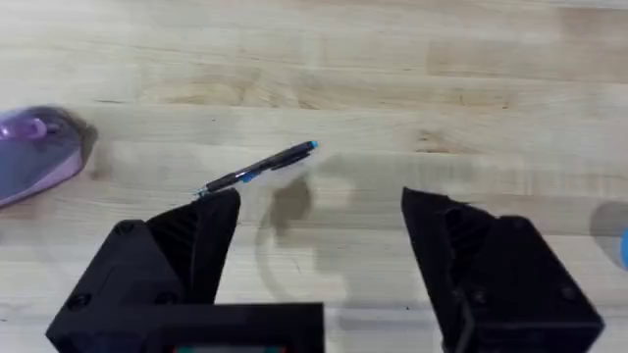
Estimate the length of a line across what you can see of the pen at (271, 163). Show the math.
Actual size ≈ 14.7 cm
Opposite edges: (197, 195), (317, 144)
Apparent size = √((317 - 197)² + (195 - 144)²) = 130 px
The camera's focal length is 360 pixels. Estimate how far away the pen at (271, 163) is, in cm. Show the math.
Distance from the camera = focal length × actual size / apparent size = 360 × 14.7 / 130 = 40.7 cm
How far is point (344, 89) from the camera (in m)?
0.417
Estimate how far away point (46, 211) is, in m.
0.399
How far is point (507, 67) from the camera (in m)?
0.425
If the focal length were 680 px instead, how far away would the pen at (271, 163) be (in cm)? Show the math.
Distance from the camera = focal length × actual size / apparent size = 680 × 14.7 / 130 = 76.9 cm
